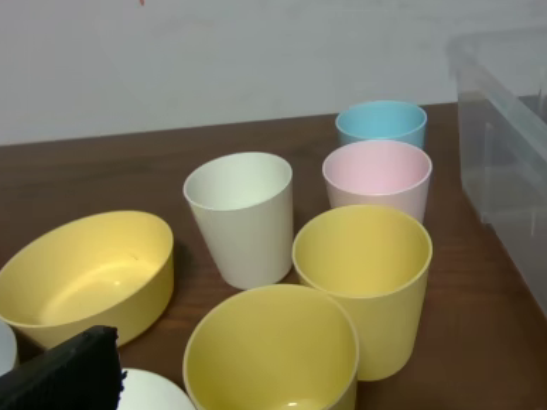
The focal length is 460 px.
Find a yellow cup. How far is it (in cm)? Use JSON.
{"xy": [362, 249], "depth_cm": 29.4}
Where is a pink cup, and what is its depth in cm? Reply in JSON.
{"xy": [378, 170], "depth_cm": 35.6}
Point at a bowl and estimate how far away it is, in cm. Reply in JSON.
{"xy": [86, 277], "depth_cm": 36.8}
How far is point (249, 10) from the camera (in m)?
0.543
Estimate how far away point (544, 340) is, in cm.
28.5
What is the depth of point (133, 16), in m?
0.542
